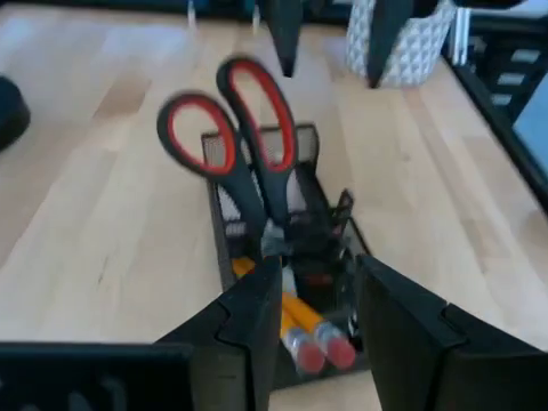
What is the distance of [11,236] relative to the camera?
0.960ft

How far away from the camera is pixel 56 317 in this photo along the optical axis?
9.83 inches

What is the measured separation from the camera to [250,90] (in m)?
0.475

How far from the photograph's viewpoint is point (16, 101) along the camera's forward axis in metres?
0.381

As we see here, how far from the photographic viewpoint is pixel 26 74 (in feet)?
1.522

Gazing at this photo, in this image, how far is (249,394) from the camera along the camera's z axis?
6.3 cm

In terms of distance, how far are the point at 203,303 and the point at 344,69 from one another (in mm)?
412

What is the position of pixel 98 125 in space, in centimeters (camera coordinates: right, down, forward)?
(-19.2, -8.8, 40.5)

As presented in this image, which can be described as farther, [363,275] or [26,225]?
[26,225]

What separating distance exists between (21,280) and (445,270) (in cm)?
32.9

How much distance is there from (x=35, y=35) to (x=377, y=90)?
50.0 cm

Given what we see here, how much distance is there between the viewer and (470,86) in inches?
20.58

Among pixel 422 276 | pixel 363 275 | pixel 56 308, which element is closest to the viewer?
pixel 363 275

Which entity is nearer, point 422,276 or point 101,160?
point 422,276

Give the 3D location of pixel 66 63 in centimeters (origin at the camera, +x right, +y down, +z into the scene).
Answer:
(-27.7, -19.0, 49.3)

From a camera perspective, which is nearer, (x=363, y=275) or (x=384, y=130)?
(x=363, y=275)

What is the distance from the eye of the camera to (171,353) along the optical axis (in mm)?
35

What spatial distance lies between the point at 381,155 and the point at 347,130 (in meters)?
0.054

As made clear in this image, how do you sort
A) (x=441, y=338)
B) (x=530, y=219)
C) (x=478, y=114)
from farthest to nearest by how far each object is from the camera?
1. (x=478, y=114)
2. (x=530, y=219)
3. (x=441, y=338)

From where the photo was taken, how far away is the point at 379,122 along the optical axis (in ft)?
1.471

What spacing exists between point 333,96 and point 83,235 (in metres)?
0.340

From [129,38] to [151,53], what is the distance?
0.063 meters

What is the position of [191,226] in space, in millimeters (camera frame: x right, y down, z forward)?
(-71, 18, 316)
